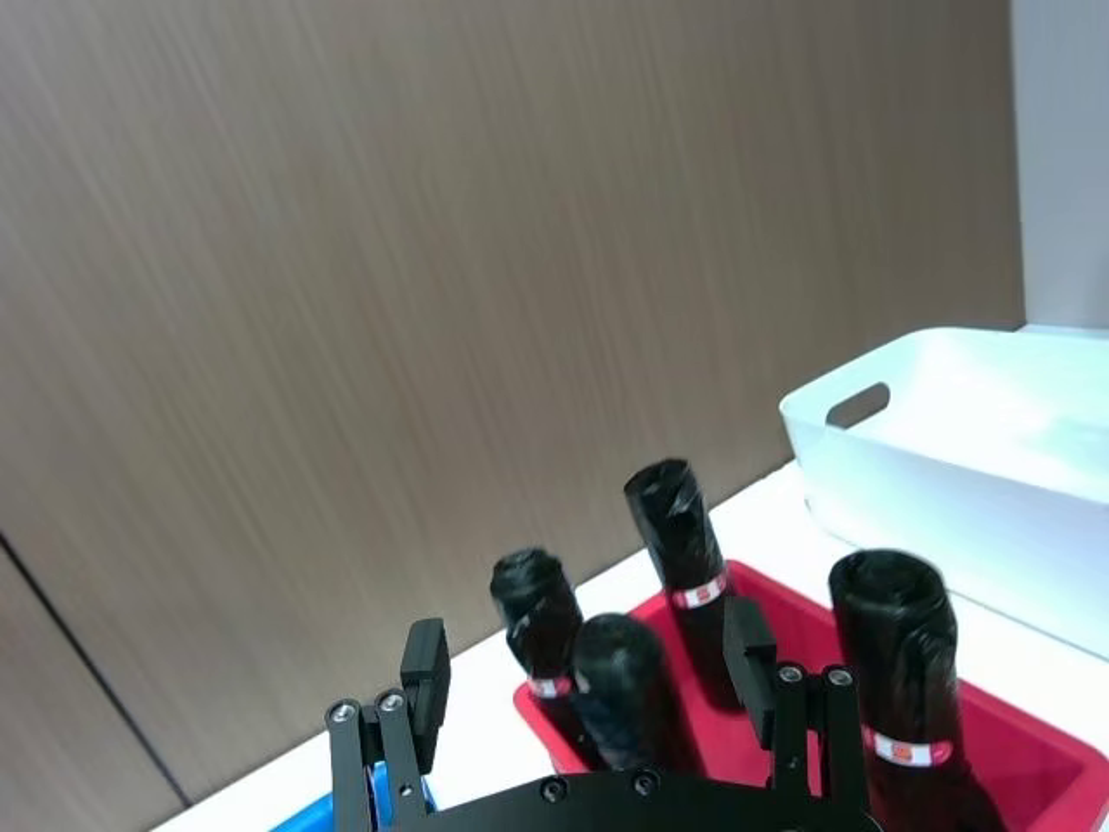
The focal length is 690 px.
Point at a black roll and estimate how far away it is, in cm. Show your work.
Position in the image: (629, 706)
Endpoints: (583, 717), (675, 686)
Span in pixels = √((675 - 583)² + (717 - 686)²) = 97 px
True span ≈ 4.0 cm
Depth = focal length · true span / span in pixels = 690 · 4.0 / 97 = 28.5 cm
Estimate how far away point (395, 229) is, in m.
0.482
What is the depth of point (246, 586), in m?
0.479
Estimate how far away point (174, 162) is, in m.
0.416
